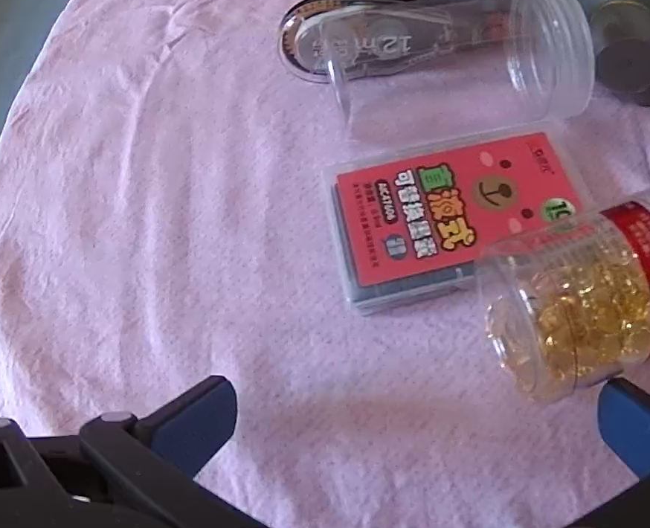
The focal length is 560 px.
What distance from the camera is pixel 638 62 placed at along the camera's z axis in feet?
0.573

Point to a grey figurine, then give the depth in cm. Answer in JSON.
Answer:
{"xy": [626, 4], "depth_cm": 17.3}

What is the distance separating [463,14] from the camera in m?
0.186

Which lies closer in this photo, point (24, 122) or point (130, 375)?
point (130, 375)

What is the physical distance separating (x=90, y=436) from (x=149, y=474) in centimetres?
1.9

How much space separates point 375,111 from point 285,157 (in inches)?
1.59

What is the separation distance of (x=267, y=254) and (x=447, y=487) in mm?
96

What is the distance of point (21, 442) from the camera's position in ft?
0.275

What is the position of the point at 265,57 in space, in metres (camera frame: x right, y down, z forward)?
(-0.029, -0.094, 0.242)

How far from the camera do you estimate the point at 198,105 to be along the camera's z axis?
0.233 m

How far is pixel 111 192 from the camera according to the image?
8.56 inches

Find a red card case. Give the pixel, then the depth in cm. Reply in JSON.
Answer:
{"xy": [455, 216], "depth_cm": 17.2}

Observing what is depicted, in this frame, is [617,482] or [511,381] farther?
[511,381]

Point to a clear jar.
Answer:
(462, 64)

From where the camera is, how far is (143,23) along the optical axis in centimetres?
27.6

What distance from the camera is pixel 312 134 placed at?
21.3cm

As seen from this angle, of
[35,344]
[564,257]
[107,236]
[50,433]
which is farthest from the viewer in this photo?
[107,236]

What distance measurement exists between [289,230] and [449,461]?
94 mm

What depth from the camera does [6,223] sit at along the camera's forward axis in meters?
0.222

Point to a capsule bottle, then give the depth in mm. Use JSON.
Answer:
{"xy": [626, 294], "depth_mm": 116}

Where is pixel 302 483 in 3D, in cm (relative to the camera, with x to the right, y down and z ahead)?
(-0.8, 6.1, 14.7)
